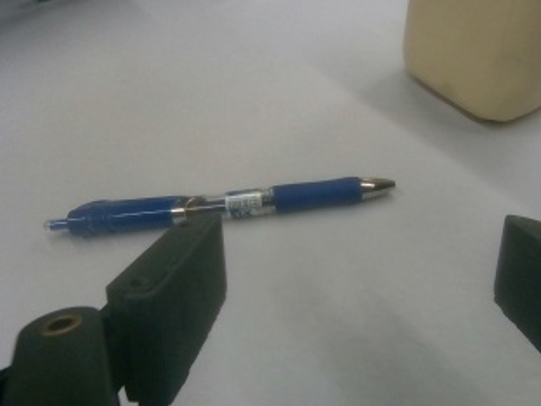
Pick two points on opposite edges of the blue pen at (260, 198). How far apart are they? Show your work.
Physical size ≈ 15.0 cm
Edge pixels: (45, 223), (395, 183)
Size in pixels = sqrt((395 - 45)^2 + (223 - 183)^2) = 352 px
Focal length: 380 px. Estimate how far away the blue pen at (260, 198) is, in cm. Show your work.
Distance from the camera = focal length * physical size / size in pixels = 380 * 15.0 / 352 = 16.2 cm
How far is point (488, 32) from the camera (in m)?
0.166
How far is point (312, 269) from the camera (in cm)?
15.1
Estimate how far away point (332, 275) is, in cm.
15.0
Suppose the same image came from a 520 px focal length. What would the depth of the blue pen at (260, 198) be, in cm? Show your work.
Distance from the camera = focal length * physical size / size in pixels = 520 * 15.0 / 352 = 22.2 cm
